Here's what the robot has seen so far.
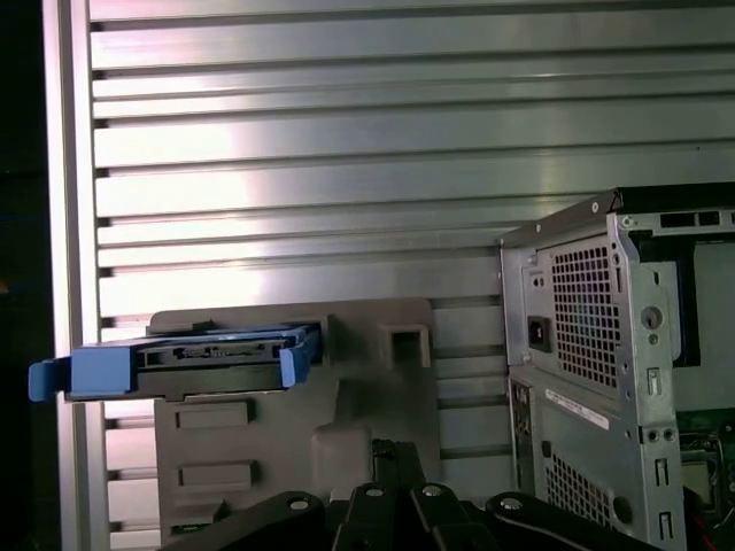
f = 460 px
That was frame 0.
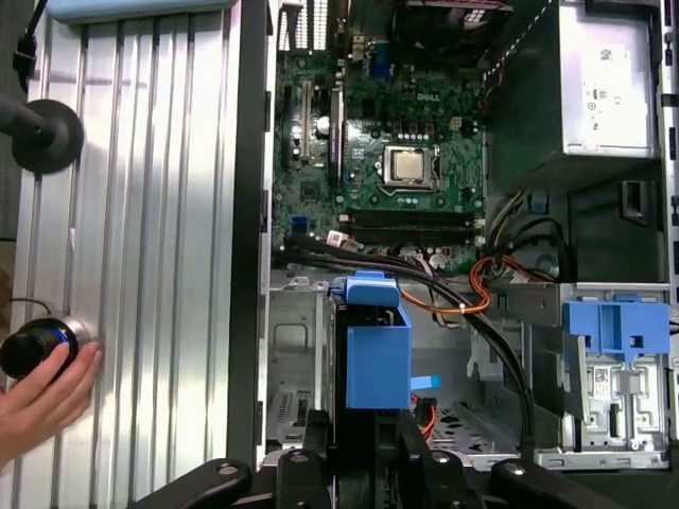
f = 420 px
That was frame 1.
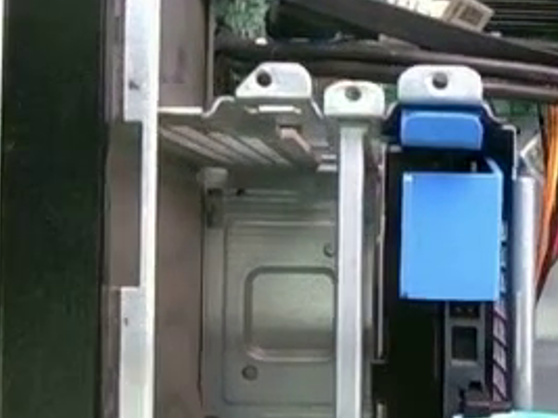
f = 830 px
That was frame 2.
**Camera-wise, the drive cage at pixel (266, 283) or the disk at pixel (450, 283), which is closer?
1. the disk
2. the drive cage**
1. the disk

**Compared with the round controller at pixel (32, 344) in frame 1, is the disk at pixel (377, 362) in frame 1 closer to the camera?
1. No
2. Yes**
2. Yes

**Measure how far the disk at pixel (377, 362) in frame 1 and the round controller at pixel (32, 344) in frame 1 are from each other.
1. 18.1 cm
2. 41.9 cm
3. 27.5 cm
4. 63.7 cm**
2. 41.9 cm

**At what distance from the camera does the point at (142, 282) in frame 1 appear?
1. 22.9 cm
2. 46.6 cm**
2. 46.6 cm

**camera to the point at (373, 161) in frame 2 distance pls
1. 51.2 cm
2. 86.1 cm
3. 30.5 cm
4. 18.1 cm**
4. 18.1 cm

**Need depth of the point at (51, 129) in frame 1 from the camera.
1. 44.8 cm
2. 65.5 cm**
1. 44.8 cm

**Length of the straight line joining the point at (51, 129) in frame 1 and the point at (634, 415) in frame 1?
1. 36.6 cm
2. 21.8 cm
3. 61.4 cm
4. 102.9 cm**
3. 61.4 cm

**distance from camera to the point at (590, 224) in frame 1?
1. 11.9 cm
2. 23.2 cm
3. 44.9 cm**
3. 44.9 cm

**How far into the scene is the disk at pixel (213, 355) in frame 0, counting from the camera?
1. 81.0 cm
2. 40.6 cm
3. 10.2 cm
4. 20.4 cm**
4. 20.4 cm

